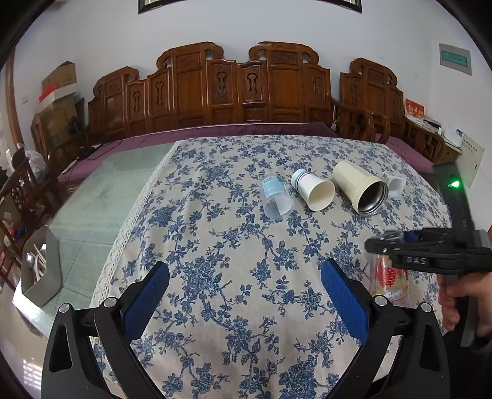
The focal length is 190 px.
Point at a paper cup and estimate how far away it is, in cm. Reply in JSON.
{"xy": [314, 190], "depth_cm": 35.5}
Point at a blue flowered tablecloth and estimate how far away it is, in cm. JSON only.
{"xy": [215, 245], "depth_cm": 32.2}
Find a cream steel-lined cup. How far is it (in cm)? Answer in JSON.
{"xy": [360, 187], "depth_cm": 32.7}
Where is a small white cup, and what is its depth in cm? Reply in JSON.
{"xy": [394, 182], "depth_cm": 39.1}
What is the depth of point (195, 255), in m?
0.31
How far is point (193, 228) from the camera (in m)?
0.35
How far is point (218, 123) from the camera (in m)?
1.28
